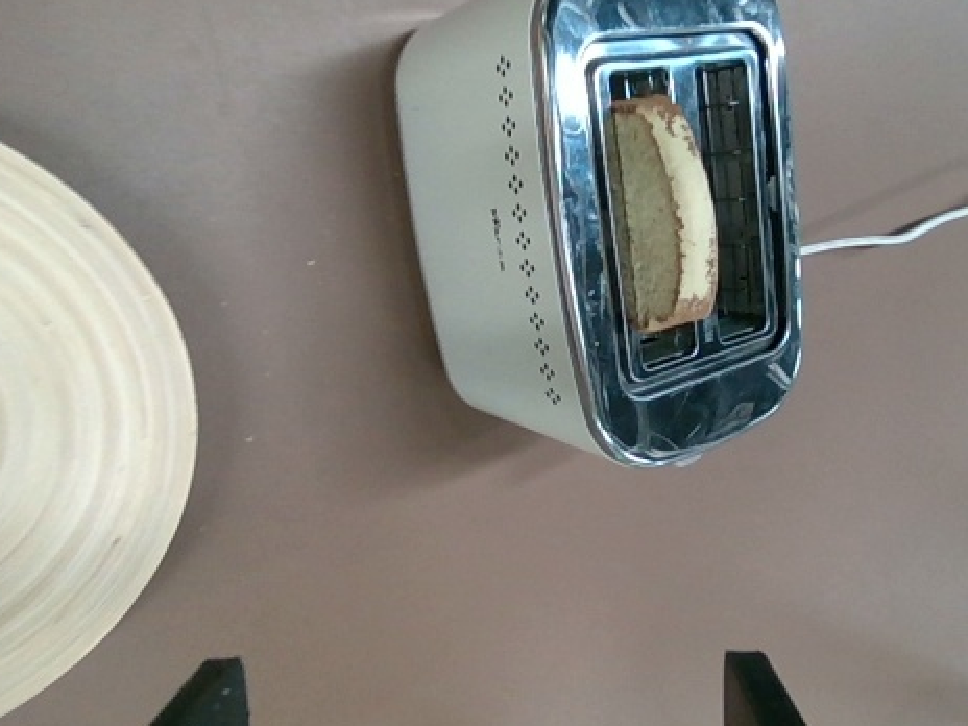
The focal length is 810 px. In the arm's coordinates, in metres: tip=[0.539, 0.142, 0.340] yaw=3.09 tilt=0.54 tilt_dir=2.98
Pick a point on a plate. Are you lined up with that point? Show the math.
Plate: at (32, 407)
Going straight down, the gripper lands at: (206, 395)
Gap right in the picture ≈ -0.084 m
Gap up in the picture ≈ 0.010 m
Picture right, in the arm's axes = (cos(yaw), sin(yaw)) = (cos(3.09), sin(3.09)) = (-0.999, 0.052)
Picture up, in the arm's axes = (-sin(yaw), cos(yaw)) = (-0.052, -0.999)
Move = gap right × picture right + gap up × picture up = -0.084 × (-0.999, 0.052) + 0.010 × (-0.052, -0.999) = (0.083, -0.014) m
New position = tip + move = (0.539, 0.142) + (0.083, -0.014) = (0.622, 0.128) m
Distance to move = √(0.083² + (-0.014)²) = 0.084 m
Lined up (within 0.02 m)? 0.084 ≥ 0.02, so no
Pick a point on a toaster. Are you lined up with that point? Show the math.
Toaster: at (510, 80)
Going straight down, the gripper lands at: (206, 395)
Gap right in the picture ≈ 0.116 m
Gap up in the picture ≈ 0.154 m
Picture right, in the arm's axes = (cos(yaw), sin(yaw)) = (cos(3.09), sin(3.09)) = (-0.999, 0.052)
Picture up, in the arm's axes = (-sin(yaw), cos(yaw)) = (-0.052, -0.999)
Move = gap right × picture right + gap up × picture up = 0.116 × (-0.999, 0.052) + 0.154 × (-0.052, -0.999) = (-0.124, -0.148) m
New position = tip + move = (0.539, 0.142) + (-0.124, -0.148) = (0.415, -0.006) m
Distance to move = √((-0.124)² + (-0.148)²) = 0.193 m
Lined up (within 0.02 m)? 0.193 ≥ 0.02, so no
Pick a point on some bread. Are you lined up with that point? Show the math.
Bread: at (658, 182)
Going straight down, the gripper lands at: (206, 395)
Gap right in the picture ≈ 0.156 m
Gap up in the picture ≈ 0.107 m
Picture right, in the arm's axes = (cos(yaw), sin(yaw)) = (cos(3.09), sin(3.09)) = (-0.999, 0.052)
Picture up, in the arm's axes = (-sin(yaw), cos(yaw)) = (-0.052, -0.999)
Move = gap right × picture right + gap up × picture up = 0.156 × (-0.999, 0.052) + 0.107 × (-0.052, -0.999) = (-0.161, -0.099) m
New position = tip + move = (0.539, 0.142) + (-0.161, -0.099) = (0.378, 0.043) m
Distance to move = √((-0.161)² + (-0.099)²) = 0.189 m
Lined up (within 0.02 m)? 0.189 ≥ 0.02, so no
